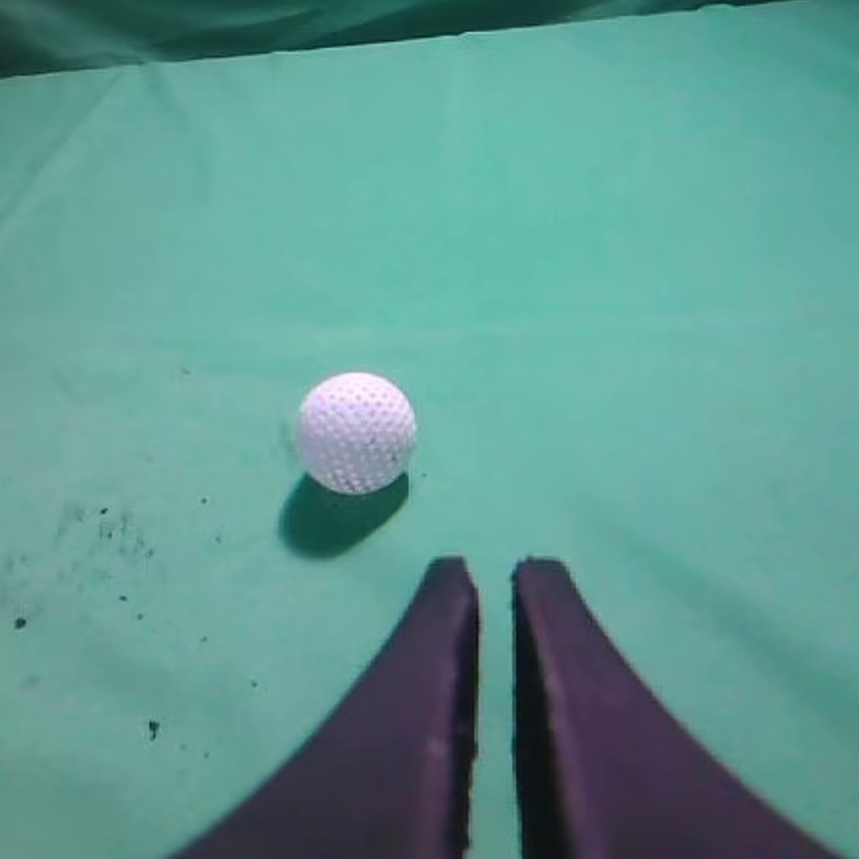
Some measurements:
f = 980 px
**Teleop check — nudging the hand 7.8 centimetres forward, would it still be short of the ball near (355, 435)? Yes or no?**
yes

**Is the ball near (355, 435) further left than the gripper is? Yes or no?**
yes

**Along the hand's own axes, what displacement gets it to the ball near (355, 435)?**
left by 3.8 centimetres, down by 8.0 centimetres, forward by 16.9 centimetres

